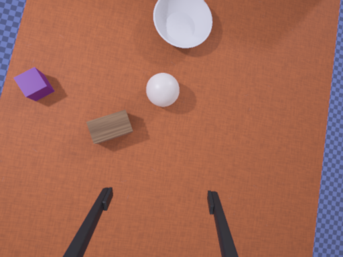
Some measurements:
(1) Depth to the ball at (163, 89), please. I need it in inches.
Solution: Depth: 16.1 in.
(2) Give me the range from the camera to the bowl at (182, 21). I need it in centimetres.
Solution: Its depth is about 49.1 cm.
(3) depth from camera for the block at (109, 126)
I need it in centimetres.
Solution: It's 41.1 cm away.
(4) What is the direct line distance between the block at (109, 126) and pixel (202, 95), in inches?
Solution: 8.4 in or so.
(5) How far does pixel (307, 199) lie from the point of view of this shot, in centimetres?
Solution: The camera is 51.3 cm from pixel (307, 199).
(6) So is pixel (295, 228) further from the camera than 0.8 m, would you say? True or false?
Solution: False
